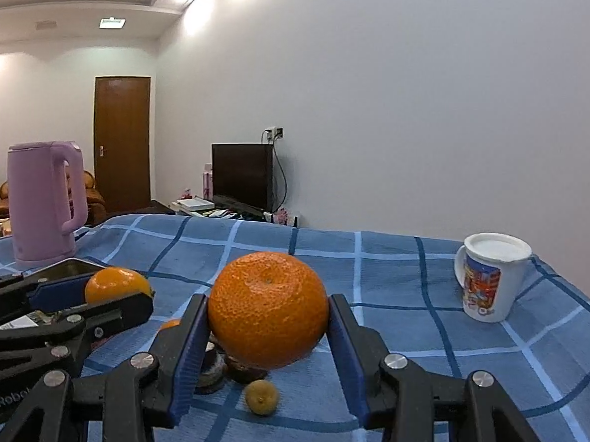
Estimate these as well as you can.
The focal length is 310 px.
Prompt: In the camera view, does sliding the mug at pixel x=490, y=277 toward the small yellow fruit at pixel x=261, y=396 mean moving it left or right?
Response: left

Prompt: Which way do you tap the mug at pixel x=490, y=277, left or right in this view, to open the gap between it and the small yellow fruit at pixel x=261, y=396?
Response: right

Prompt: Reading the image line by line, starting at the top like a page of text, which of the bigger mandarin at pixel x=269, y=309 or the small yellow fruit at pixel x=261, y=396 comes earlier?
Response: the bigger mandarin

